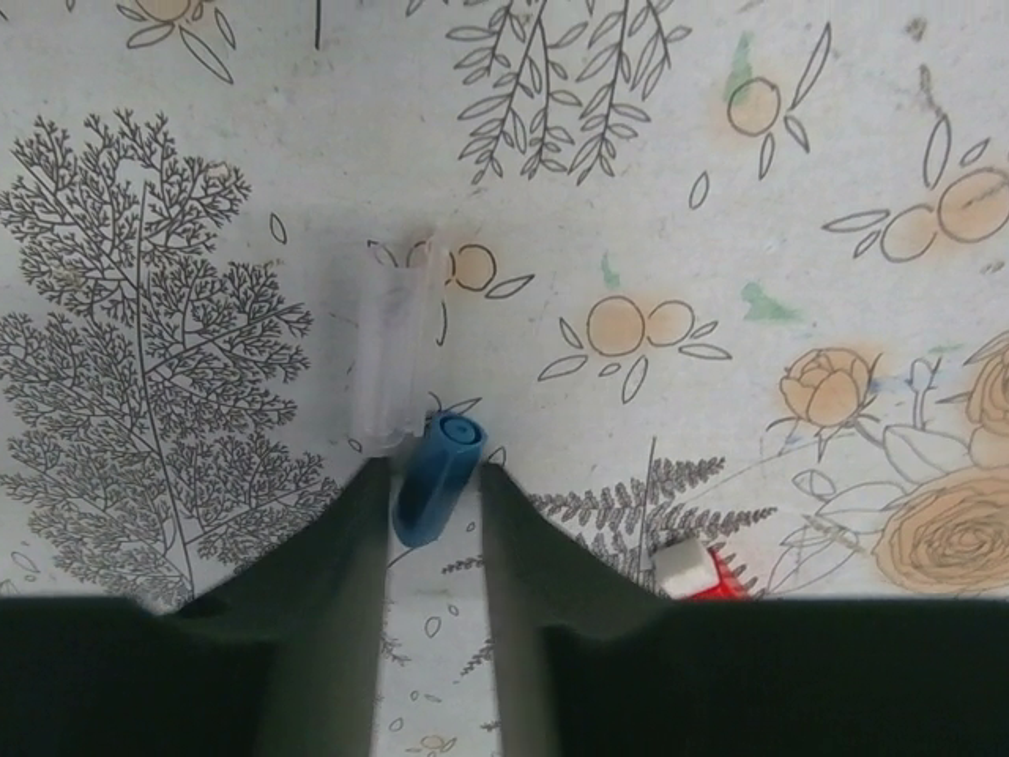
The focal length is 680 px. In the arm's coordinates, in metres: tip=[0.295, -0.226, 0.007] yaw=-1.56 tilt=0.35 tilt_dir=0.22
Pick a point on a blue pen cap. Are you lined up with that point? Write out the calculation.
Blue pen cap: at (446, 456)
Going straight down, the gripper lands at: (438, 470)
Error right in the image ≈ 0.002 m
Error up in the image ≈ 0.008 m
Image right, in the arm's axes = (cos(yaw), sin(yaw)) = (cos(-1.56), sin(-1.56)) = (0.011, -1.000)
Image up, in the arm's axes = (-sin(yaw), cos(yaw)) = (1.000, 0.011)
Move = error right · image right + error up · image up = 0.002 · (0.011, -1.000) + 0.008 · (1.000, 0.011) = (0.008, -0.002) m
New position = tip + move = (0.295, -0.226) + (0.008, -0.002) = (0.303, -0.228) m
Distance to move = √(0.008² + (-0.002)²) = 0.008 m
Lined up (within 0.02 m)? 0.008 < 0.02, so yes
